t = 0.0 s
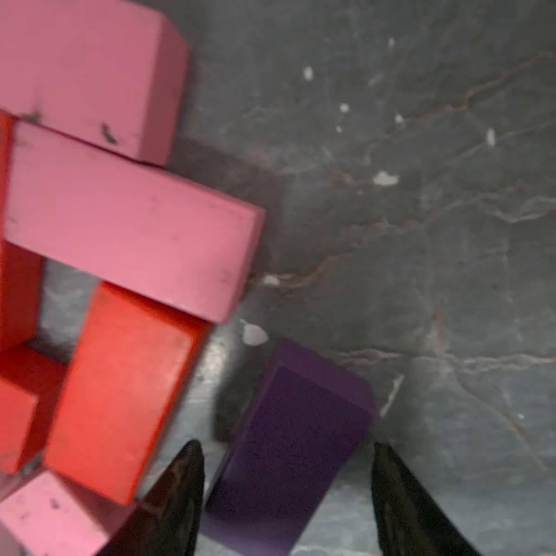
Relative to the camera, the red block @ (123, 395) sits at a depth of 0.09m.
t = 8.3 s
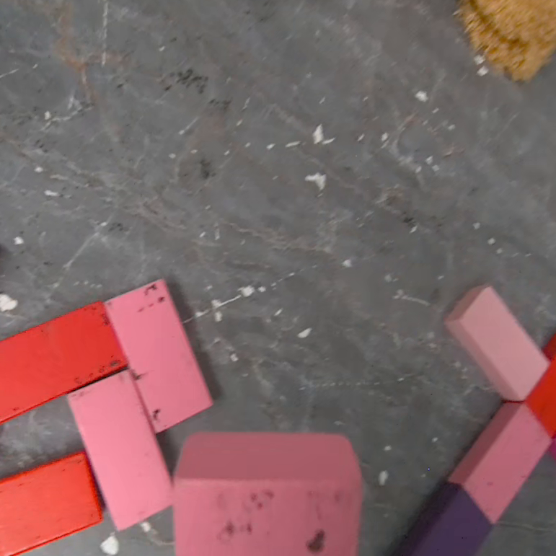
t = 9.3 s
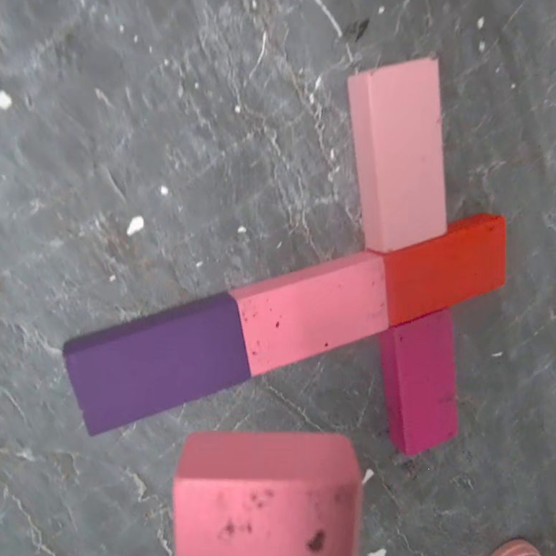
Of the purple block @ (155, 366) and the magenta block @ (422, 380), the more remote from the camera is the magenta block.
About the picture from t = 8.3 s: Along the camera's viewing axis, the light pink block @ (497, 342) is 0.28m out.
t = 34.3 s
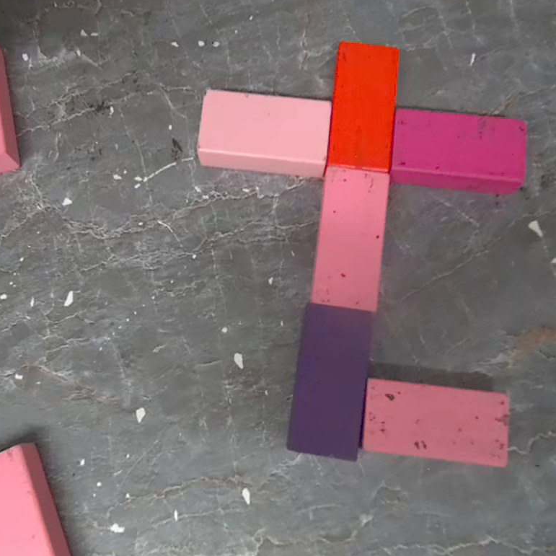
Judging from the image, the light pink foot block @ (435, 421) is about 0.06m long.
